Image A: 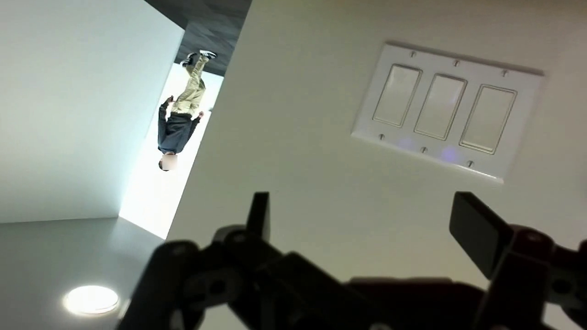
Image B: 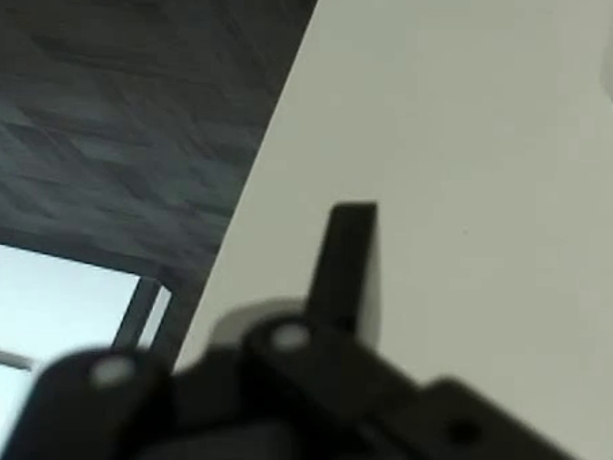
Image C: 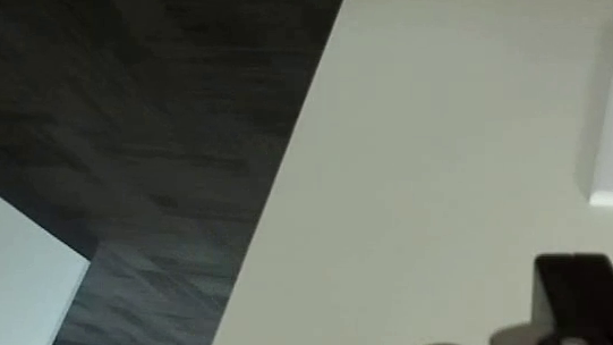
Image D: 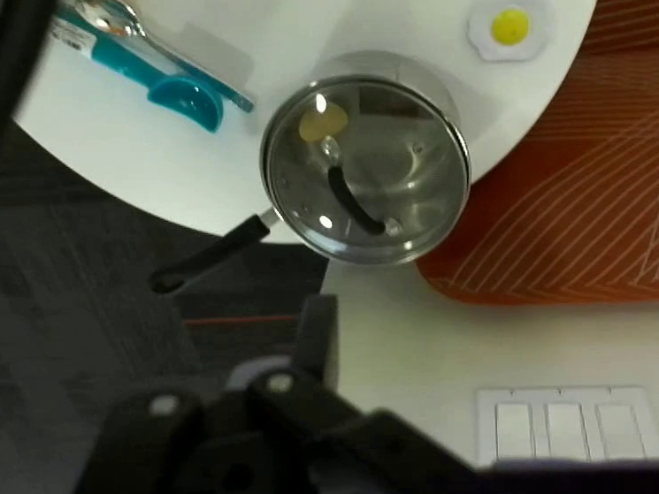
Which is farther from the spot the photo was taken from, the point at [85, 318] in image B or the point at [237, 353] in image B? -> the point at [85, 318] in image B
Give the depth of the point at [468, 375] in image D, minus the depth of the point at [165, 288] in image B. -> -5.52 m
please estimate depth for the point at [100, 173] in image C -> ~3.70 m
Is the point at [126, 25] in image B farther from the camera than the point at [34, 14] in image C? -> yes
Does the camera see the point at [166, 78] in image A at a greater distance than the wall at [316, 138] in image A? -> yes
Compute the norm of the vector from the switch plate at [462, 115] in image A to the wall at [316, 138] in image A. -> ~0.16 m
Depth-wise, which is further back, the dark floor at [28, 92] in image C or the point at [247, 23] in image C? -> the dark floor at [28, 92] in image C
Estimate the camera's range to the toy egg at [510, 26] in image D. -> ~0.48 m
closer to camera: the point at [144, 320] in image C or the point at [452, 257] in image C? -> the point at [452, 257] in image C
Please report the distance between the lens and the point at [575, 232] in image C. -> ~0.41 m
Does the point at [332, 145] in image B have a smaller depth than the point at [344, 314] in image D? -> yes
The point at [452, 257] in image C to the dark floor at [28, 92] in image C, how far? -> ~2.99 m
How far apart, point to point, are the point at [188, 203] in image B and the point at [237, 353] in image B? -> ~4.66 m
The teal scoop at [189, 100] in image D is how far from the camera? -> ~0.56 m
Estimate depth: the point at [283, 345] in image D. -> ~2.00 m
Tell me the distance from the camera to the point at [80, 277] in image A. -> ~2.66 m
